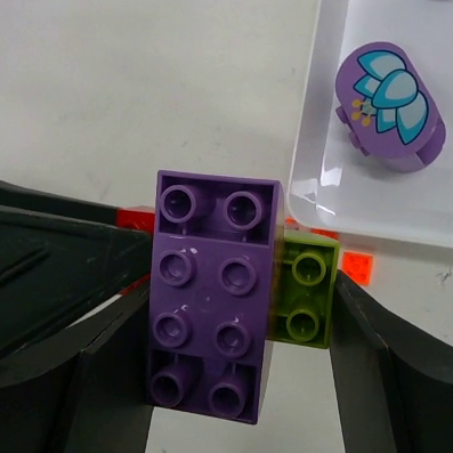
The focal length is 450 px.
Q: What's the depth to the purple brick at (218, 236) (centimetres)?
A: 11.1 cm, roughly.
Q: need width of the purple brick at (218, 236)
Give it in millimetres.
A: 31 mm or so.
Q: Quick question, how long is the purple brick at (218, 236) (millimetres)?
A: It comes to about 61 mm.
